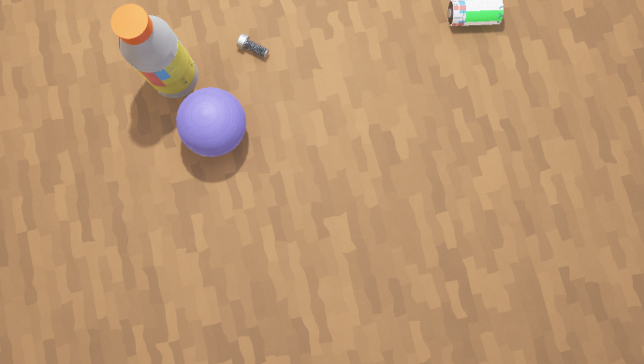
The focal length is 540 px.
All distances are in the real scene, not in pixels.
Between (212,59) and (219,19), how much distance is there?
45 mm

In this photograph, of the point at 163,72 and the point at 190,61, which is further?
the point at 190,61

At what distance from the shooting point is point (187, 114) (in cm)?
49.5

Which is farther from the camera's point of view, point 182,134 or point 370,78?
point 370,78

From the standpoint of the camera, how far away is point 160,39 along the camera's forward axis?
459mm

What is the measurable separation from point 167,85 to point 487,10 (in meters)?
0.326

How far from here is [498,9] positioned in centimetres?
54.5

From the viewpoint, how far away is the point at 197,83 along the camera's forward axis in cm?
56.4

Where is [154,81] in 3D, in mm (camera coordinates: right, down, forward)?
(-158, -95, 510)

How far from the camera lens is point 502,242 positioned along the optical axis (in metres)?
0.538

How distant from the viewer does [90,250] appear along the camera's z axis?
1.776 ft

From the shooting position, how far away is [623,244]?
537 mm

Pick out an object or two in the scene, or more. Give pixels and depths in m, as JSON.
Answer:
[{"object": "battery", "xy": [475, 11], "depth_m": 0.545}, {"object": "bolt", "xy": [251, 46], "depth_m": 0.558}, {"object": "ball", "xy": [211, 122], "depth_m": 0.491}, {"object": "bottle", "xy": [154, 50], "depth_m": 0.459}]

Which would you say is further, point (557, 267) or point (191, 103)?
point (557, 267)

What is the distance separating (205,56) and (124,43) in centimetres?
12.5

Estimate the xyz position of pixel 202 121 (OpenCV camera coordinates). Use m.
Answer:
(-0.108, -0.055, 0.491)

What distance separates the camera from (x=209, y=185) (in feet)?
1.802

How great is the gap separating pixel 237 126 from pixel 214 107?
28mm
